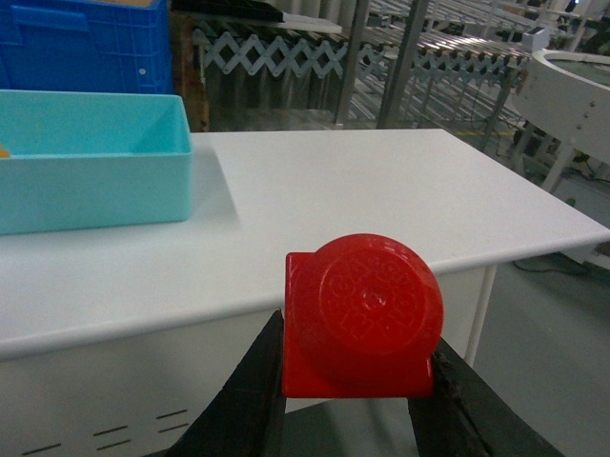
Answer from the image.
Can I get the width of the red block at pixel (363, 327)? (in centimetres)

3.2 cm

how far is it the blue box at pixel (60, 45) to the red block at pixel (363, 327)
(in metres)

0.818 m

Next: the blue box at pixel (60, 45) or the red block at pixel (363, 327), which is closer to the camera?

the red block

